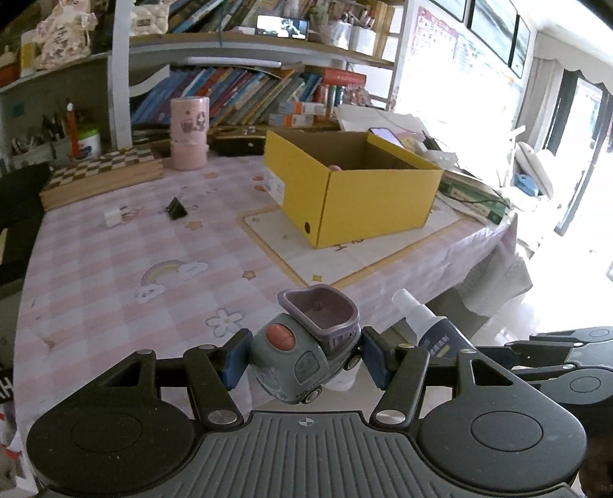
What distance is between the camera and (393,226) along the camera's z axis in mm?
457

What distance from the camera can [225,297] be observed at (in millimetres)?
314

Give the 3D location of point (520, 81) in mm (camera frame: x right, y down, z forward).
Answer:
(2418, -2085, 2066)

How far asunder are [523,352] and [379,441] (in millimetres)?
179

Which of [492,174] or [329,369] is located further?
[492,174]

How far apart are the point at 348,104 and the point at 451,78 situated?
4.067ft

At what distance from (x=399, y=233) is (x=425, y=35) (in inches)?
60.54

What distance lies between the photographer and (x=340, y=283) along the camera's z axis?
1.173 ft

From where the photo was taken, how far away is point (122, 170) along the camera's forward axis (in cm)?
47.0

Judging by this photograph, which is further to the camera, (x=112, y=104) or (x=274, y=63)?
(x=274, y=63)

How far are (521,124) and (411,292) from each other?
3.816 metres

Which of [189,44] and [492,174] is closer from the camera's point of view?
[189,44]

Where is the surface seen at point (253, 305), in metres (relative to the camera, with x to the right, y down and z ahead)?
(-0.061, 0.046, 0.310)

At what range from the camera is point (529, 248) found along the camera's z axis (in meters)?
1.280

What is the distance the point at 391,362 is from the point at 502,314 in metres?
1.850

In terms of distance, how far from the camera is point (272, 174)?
48.6cm

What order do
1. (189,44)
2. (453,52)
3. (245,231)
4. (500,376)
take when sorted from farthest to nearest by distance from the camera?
1. (453,52)
2. (189,44)
3. (245,231)
4. (500,376)

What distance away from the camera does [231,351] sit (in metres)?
0.105

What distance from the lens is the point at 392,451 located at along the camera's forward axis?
49 millimetres

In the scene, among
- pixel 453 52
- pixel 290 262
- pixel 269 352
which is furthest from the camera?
pixel 453 52

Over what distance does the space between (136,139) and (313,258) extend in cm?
58.3

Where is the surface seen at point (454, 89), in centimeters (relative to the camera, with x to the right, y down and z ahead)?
(104.6, -124.6, 156.4)

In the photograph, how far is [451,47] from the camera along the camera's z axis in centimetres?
130.3
